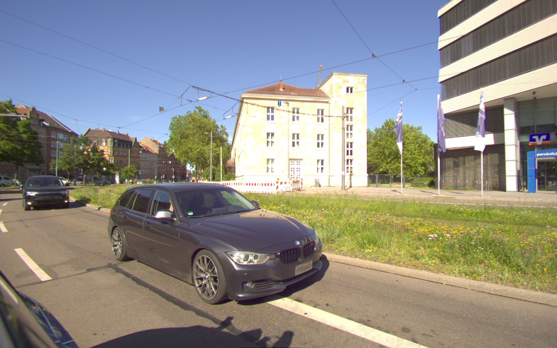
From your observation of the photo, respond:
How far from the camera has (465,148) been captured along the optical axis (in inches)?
1278

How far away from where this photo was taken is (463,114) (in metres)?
30.8

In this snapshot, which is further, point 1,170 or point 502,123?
point 1,170

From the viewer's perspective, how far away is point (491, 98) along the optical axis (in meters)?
26.6

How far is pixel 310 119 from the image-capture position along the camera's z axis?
4078 centimetres

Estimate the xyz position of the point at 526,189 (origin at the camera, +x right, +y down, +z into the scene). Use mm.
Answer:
(23199, 1444, 26640)

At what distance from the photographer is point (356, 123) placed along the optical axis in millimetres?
40423

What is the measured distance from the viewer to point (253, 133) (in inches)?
1549

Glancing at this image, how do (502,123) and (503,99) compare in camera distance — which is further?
(502,123)

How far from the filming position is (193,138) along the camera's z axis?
2476 inches

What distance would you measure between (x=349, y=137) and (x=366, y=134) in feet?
8.14

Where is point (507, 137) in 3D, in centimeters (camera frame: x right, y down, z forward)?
(2098, -316, 2607)

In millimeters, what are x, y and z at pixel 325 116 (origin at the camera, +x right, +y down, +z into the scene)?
(7240, -7809, 41217)

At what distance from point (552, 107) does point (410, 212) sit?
26.1 meters

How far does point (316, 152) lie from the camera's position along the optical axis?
134 ft

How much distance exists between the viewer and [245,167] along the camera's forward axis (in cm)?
3903

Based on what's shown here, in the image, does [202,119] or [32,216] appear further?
[202,119]

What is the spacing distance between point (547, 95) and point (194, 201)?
3275cm

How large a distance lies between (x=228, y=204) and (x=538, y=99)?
33296 millimetres

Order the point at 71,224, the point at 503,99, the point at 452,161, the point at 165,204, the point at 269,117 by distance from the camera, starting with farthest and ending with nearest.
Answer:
the point at 269,117, the point at 452,161, the point at 503,99, the point at 71,224, the point at 165,204

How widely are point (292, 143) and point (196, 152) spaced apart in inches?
993

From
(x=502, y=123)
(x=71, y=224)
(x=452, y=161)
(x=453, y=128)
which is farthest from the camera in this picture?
(x=452, y=161)

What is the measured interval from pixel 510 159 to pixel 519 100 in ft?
18.2
